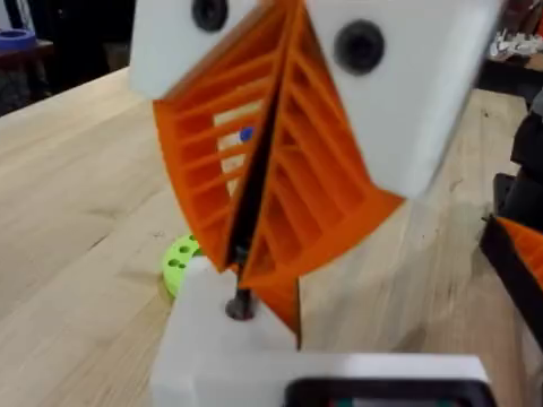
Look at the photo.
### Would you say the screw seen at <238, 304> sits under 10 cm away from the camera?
No

